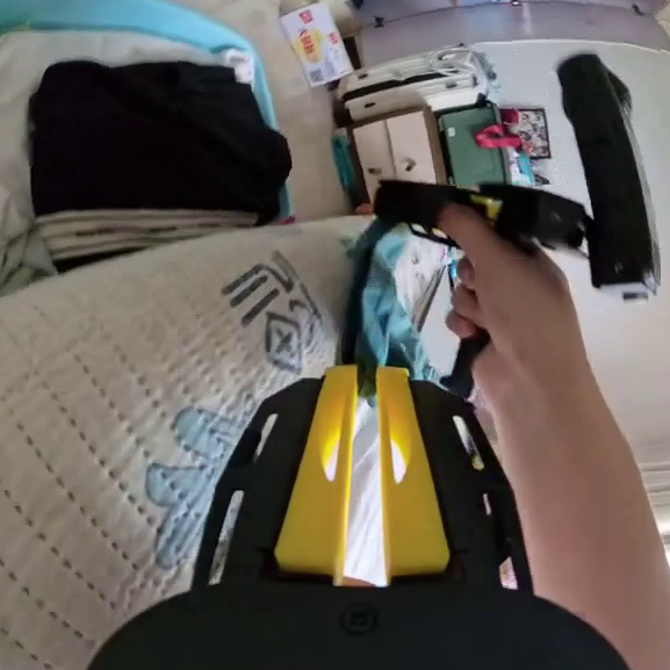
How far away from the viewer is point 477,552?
0.178 ft

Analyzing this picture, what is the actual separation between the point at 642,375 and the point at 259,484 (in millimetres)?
2989

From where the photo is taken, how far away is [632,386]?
1877 millimetres

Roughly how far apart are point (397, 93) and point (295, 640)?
1.815 m

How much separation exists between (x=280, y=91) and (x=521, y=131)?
54.55 inches

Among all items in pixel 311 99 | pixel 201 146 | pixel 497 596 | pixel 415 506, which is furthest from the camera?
pixel 311 99

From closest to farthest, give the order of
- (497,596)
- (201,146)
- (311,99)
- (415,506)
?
(497,596), (415,506), (201,146), (311,99)

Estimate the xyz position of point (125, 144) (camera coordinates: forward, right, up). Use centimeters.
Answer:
(25.8, -21.1, 19.1)

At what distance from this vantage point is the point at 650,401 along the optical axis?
183.2 centimetres

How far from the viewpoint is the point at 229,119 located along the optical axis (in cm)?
38.8

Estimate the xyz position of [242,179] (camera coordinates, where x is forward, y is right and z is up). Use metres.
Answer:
(0.408, -0.128, 0.211)

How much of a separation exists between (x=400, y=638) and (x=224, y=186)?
17.43 inches

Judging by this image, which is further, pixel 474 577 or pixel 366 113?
pixel 366 113

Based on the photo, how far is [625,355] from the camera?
6.048 ft

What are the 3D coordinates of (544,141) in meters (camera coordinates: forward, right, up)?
(1.496, 1.206, 1.193)

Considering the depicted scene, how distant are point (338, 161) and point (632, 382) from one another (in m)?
2.651

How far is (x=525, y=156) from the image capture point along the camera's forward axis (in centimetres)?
146.0

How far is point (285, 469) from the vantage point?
78 millimetres

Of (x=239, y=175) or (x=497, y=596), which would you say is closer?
(x=497, y=596)

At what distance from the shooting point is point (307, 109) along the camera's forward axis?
1275 mm

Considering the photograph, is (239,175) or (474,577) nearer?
(474,577)

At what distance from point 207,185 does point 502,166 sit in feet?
5.412

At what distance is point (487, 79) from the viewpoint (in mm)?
1179
